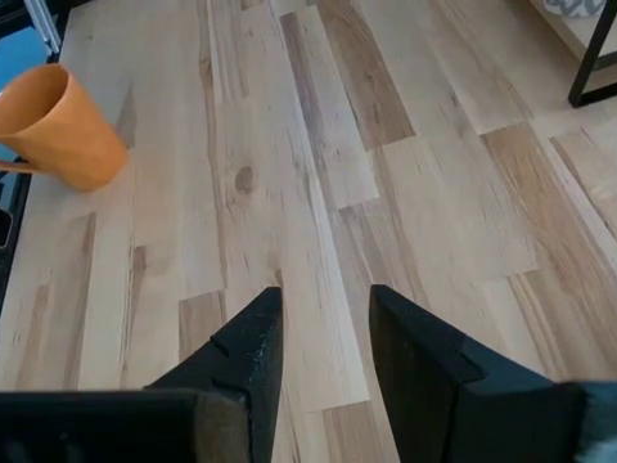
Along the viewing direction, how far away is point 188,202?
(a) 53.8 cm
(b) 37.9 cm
b

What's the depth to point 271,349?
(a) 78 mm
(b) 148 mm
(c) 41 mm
a

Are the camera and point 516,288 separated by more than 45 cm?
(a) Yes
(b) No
b

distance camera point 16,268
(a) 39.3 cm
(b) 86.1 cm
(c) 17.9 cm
a

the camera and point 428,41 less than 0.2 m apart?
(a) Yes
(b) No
b

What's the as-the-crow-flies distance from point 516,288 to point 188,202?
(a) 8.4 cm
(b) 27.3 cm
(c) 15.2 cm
b

